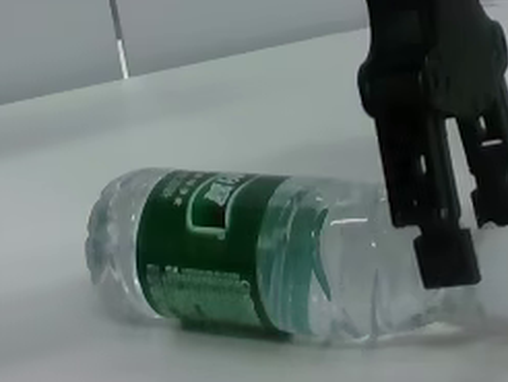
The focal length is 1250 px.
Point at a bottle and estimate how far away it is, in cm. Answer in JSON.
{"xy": [201, 248], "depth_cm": 46.3}
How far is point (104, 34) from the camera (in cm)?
88.9
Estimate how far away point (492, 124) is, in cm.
42.9
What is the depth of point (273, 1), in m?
0.912
